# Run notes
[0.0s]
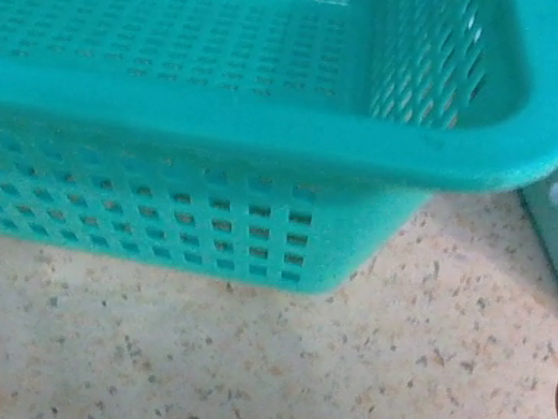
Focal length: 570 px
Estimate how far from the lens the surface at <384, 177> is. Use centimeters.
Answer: The surface at <384, 177> sits 10.2cm from the camera.
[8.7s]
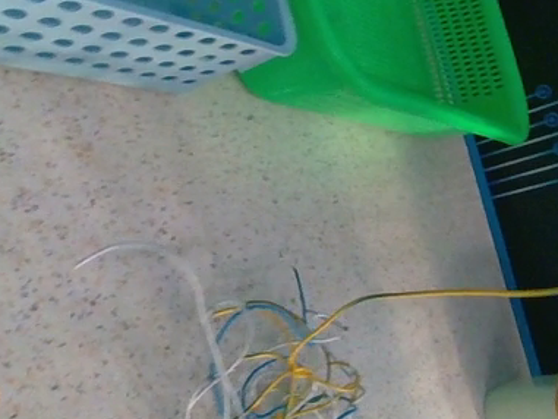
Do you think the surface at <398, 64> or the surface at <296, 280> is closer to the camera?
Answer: Checking the surface at <398, 64> against the surface at <296, 280>, the one with less depth is the surface at <296, 280>.
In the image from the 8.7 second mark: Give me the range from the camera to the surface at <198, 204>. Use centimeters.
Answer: Measured from the camera, the surface at <198, 204> is 33.9cm away.
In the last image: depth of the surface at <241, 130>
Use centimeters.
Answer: The distance between the lens and the surface at <241, 130> is 38.4cm.
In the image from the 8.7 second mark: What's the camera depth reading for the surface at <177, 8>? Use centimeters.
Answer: Relative to the camera, the surface at <177, 8> sits at a depth of 35.2cm.
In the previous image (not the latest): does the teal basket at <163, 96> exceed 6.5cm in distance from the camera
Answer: yes
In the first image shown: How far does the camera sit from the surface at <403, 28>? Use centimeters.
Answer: From the lens, the surface at <403, 28> is about 23.8cm away.
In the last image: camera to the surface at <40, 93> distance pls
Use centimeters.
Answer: The camera sees the surface at <40, 93> at a depth of 27.6cm.
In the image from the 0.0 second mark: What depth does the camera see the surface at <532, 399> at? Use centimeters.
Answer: The depth at the surface at <532, 399> is 18.5cm.
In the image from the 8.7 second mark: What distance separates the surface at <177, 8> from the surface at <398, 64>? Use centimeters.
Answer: The vector from the surface at <177, 8> to the surface at <398, 64> has a length of 31.1cm.
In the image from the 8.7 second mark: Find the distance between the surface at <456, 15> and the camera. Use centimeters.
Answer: The surface at <456, 15> appears at a camera distance of 62.0cm.
